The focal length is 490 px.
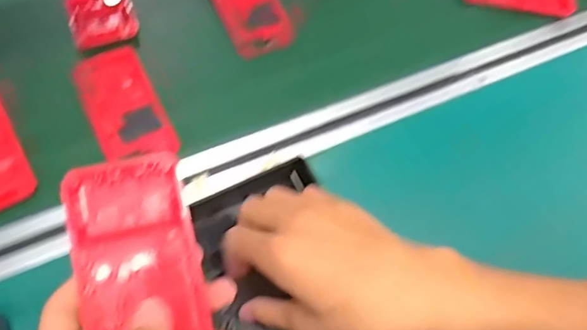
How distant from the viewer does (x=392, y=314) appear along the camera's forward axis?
0.969 feet

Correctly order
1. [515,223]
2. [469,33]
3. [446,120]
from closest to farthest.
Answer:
[469,33], [446,120], [515,223]

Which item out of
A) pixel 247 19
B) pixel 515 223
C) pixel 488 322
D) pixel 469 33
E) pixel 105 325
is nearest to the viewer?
pixel 105 325

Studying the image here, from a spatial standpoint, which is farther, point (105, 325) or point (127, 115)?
point (127, 115)

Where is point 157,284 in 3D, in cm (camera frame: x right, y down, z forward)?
(-7.3, 6.4, 25.8)

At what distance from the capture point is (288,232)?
1.022ft

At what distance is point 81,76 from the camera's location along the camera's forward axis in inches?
17.25

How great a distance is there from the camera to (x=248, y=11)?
507 millimetres

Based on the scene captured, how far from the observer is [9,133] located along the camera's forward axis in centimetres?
42.5

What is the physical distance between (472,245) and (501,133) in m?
0.47

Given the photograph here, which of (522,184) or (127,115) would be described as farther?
(522,184)

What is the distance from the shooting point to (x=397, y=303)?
0.30 metres

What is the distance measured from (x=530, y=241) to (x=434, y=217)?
1.301 feet

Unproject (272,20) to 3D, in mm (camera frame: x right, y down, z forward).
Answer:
(-23, -151, 509)

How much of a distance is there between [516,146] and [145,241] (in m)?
1.75

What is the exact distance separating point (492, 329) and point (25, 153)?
393 mm

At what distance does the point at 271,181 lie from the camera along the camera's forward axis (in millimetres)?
424

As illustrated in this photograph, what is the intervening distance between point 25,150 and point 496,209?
1.72 m

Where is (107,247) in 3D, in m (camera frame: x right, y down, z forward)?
(-0.099, 0.044, 0.255)

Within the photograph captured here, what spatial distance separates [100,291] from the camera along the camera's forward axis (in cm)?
24.7

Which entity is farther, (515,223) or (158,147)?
(515,223)

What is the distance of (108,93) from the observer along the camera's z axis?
1.452 feet

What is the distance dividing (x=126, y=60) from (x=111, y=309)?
281 mm
